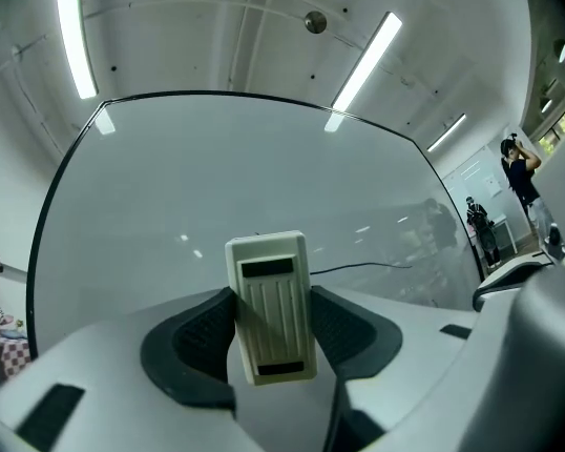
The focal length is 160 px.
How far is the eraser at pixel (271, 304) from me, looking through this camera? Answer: 100 mm
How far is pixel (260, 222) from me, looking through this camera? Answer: 217 mm
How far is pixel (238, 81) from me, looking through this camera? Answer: 1443 mm
